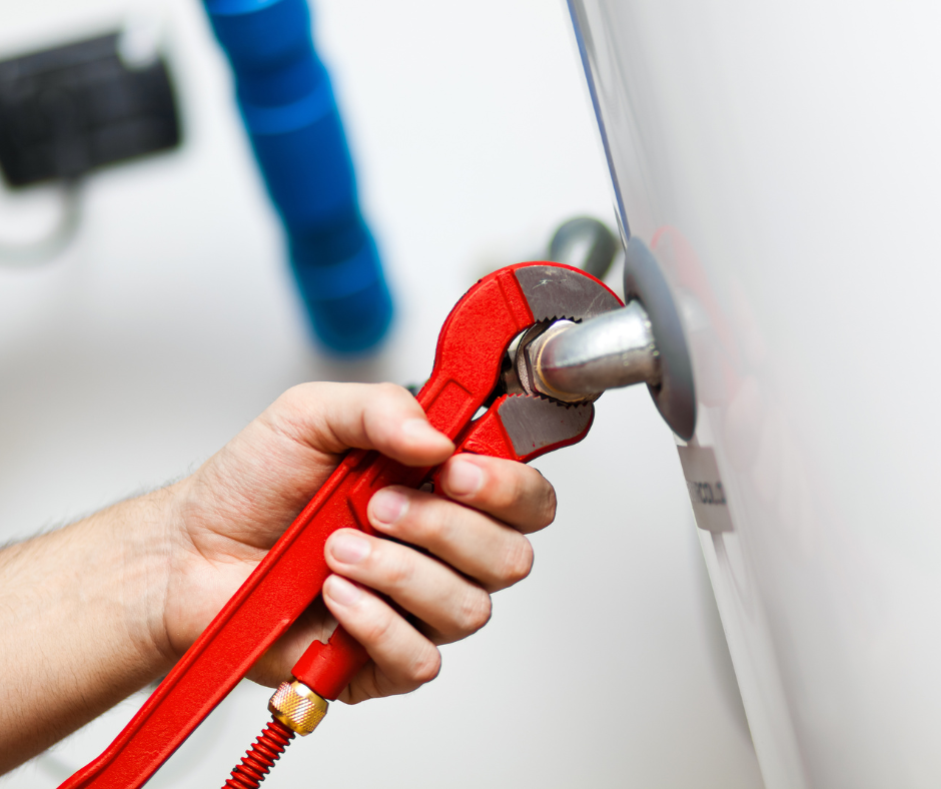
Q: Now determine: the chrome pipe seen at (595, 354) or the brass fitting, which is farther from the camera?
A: the brass fitting
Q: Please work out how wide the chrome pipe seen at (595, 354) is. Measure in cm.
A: about 2.4 centimeters
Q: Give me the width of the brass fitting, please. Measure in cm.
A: about 2.1 centimeters
